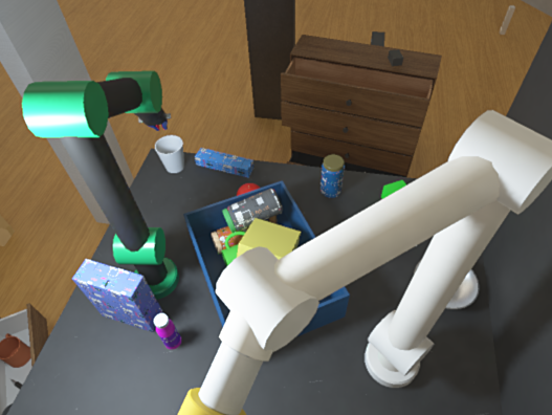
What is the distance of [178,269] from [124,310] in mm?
213

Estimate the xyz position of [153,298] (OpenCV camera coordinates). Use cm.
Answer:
(-30.1, 22.3, 104.3)

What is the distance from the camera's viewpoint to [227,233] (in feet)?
3.904

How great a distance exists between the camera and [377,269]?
1.185 meters

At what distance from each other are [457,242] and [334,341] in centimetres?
53.0

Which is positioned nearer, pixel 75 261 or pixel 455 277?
pixel 455 277

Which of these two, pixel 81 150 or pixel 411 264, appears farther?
pixel 411 264

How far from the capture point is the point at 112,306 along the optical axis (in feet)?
3.382

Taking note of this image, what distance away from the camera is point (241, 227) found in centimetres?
114.4

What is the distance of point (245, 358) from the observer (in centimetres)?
52.8

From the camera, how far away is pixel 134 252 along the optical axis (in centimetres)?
100.6

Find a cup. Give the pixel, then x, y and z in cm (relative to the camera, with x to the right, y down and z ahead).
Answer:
(168,147), at (-36.7, -20.5, 143.9)

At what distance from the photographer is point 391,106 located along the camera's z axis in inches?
76.48

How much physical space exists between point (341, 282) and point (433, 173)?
0.179 metres

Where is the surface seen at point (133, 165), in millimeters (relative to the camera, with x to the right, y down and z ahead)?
(-945, -281, 2806)

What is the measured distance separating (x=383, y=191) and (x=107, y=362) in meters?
0.906

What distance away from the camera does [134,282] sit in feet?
3.138

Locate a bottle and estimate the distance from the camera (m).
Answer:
[168,331], 0.990 m

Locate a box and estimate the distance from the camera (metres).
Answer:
(224, 162), 1.412 metres

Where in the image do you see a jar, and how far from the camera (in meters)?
[332,176], 1.269 meters

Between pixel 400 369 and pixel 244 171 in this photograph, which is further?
pixel 244 171
